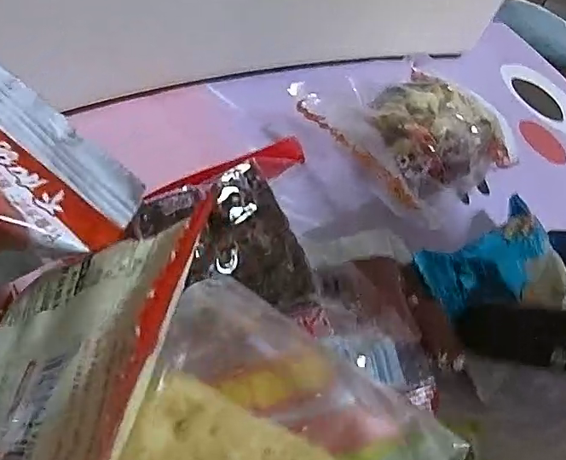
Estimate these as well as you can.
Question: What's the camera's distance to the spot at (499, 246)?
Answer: 16.7 cm

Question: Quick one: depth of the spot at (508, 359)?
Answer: 14.5 cm

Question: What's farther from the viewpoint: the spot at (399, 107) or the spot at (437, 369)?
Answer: the spot at (399, 107)

